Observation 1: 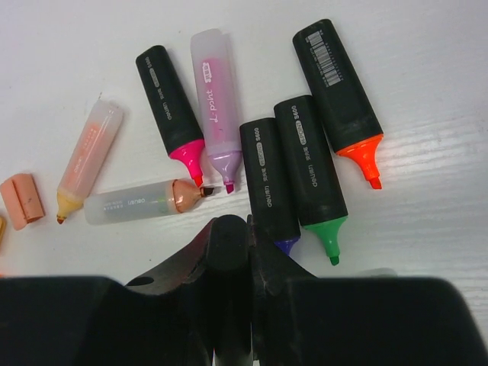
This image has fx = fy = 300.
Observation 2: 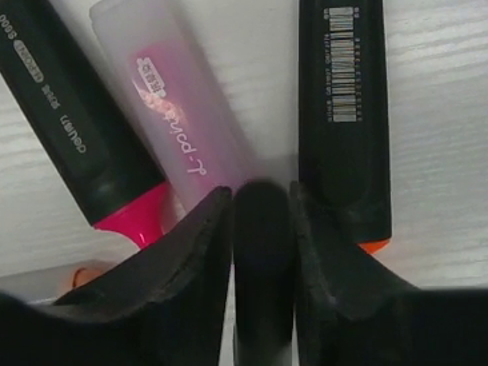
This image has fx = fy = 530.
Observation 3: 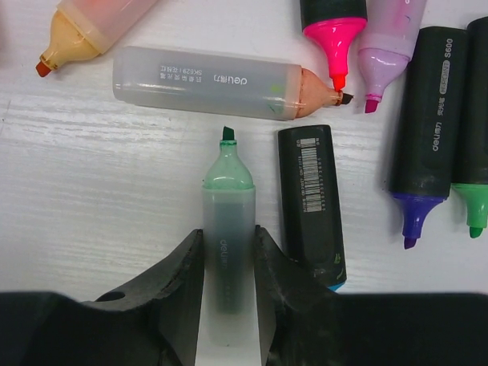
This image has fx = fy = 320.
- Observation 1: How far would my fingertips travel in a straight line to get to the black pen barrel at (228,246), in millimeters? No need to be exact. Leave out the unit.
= 48
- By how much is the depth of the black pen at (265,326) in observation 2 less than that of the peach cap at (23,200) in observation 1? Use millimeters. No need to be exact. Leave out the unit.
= 106
